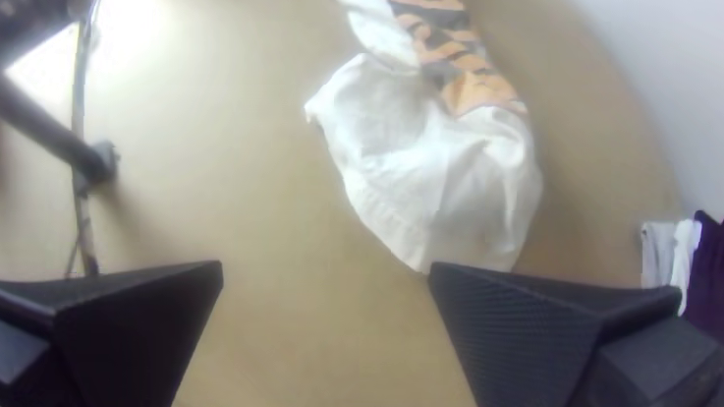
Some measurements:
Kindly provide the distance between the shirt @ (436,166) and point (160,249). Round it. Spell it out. Nine inches.
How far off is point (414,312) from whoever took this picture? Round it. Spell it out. Eleven inches.
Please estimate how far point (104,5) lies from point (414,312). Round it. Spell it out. Twenty-two inches.
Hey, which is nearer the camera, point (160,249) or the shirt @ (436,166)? The shirt @ (436,166).
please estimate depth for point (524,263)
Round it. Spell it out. Twelve inches.
